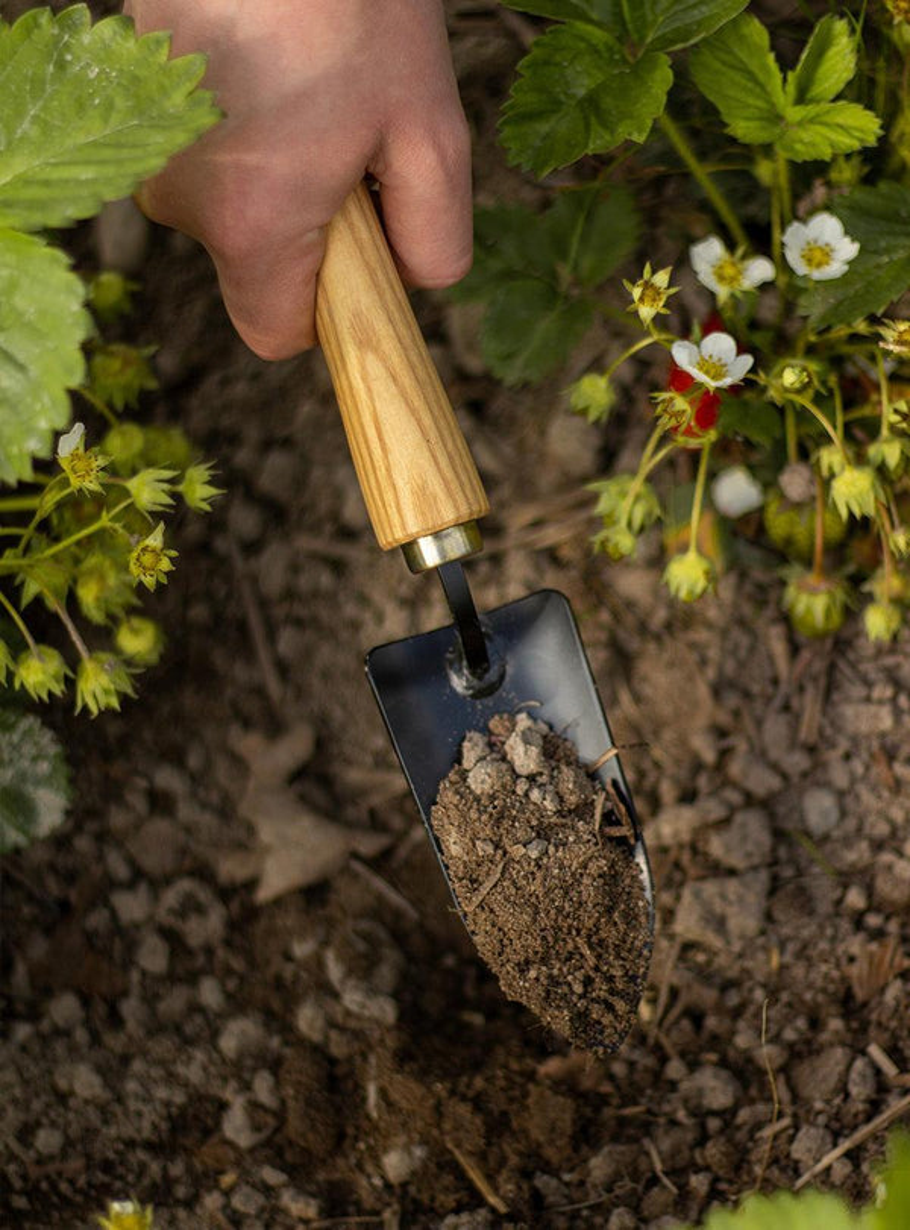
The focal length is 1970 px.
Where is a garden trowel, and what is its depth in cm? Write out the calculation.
Position in the image: (439, 537)
Endpoints: (329, 228), (651, 901)
Size in pixels = √((651 − 329)² + (901 − 228)²) = 746 px
Real size ≈ 18.7 cm
Depth = focal length × real size ÷ size in pixels = 1970 × 18.7 ÷ 746 = 49.4 cm
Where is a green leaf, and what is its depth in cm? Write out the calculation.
Position in the image: (545, 275)
Endpoints: (489, 364), (602, 188)
Size in pixels = √((602 − 489)² + (364 − 188)²) = 209 px
Real size ≈ 6.1 cm
Depth = focal length × real size ÷ size in pixels = 1970 × 6.1 ÷ 209 = 57.5 cm
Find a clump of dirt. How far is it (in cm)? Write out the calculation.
Position in the image: (548, 880)
Endpoints: (490, 722), (611, 1050)
Size in pixels = √((611 − 490)² + (1050 − 722)²) = 350 px
Real size ≈ 9.4 cm
Depth = focal length × real size ÷ size in pixels = 1970 × 9.4 ÷ 350 = 52.9 cm
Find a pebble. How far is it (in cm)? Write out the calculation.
Position in the image: (722, 909)
Endpoints: (674, 928), (768, 891)
Size in pixels = √((768 − 674)² + (928 − 891)²) = 101 px
Real size ≈ 3.0 cm
Depth = focal length × real size ÷ size in pixels = 1970 × 3.0 ÷ 101 = 58.5 cm
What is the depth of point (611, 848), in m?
0.534
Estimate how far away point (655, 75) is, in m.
0.498
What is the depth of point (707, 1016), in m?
0.585
